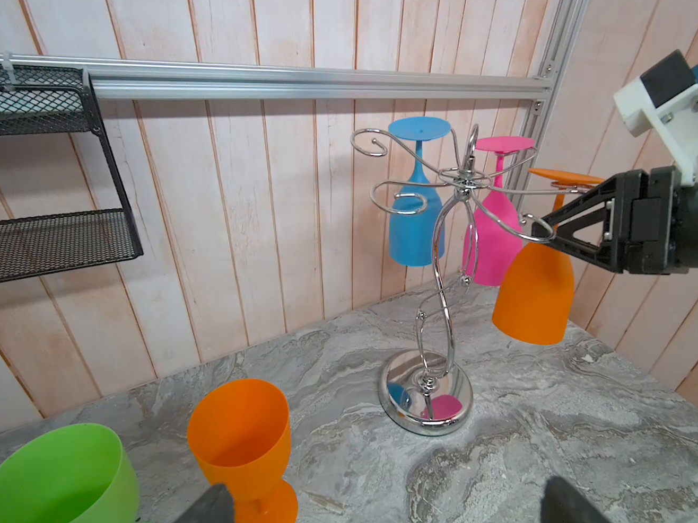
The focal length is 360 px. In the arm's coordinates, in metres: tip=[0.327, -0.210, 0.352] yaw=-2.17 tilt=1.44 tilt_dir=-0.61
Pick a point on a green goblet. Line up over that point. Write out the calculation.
Green goblet: pixel (59, 499)
Going straight down, the gripper lands: below the image
Gap right in the image ≈ -0.257 m
Gap up in the image ≈ 0.114 m
Image right, in the arm's axes = (cos(yaw), sin(yaw)) = (cos(-2.17), sin(-2.17)) = (-0.564, -0.826)
Image up, in the arm's axes = (-sin(yaw), cos(yaw)) = (0.826, -0.564)
Move = gap right × image right + gap up × image up = -0.257 × (-0.564, -0.826) + 0.114 × (0.826, -0.564) = (0.239, 0.148) m
Target = tip + move = (0.327, -0.210) + (0.239, 0.148) = (0.566, -0.062) m
Length of the move = √(0.239² + 0.148²) = 0.281 m
Lined up already (within 0.02 m)? 0.281 ≥ 0.02, so no
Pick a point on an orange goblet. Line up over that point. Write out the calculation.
Orange goblet: pixel (240, 424)
Going straight down, the gripper lands: below the image
Gap right in the image ≈ -0.127 m
Gap up in the image ≈ 0.181 m
Image right, in the arm's axes = (cos(yaw), sin(yaw)) = (cos(-2.17), sin(-2.17)) = (-0.564, -0.826)
Image up, in the arm's axes = (-sin(yaw), cos(yaw)) = (0.826, -0.564)
Move = gap right × image right + gap up × image up = -0.127 × (-0.564, -0.826) + 0.181 × (0.826, -0.564) = (0.221, 0.003) m
Target = tip + move = (0.327, -0.210) + (0.221, 0.003) = (0.548, -0.207) m
Length of the move = √(0.221² + 0.003²) = 0.221 m
Lined up already (within 0.02 m)? 0.221 ≥ 0.02, so no
